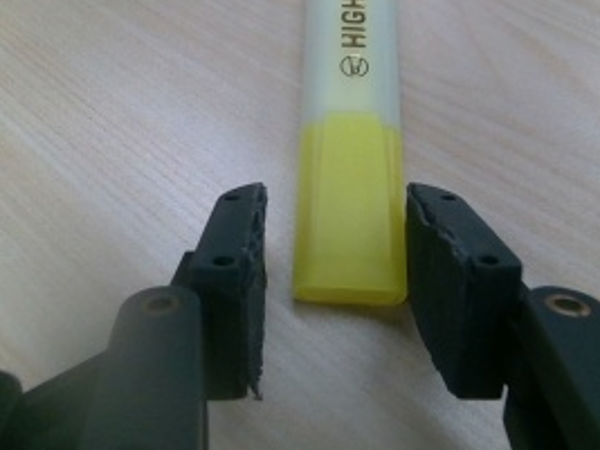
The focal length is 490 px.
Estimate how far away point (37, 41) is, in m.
0.15
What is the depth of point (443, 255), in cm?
7.6
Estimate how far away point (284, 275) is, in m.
0.10
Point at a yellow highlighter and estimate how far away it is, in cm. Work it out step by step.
Location: (353, 115)
Edges: (302, 115), (398, 115)
Apparent span = 398 − 302 = 96 px
Real span ≈ 2.4 cm
Distance = focal length × real span ÷ apparent span = 490 × 2.4 ÷ 96 = 12.2 cm
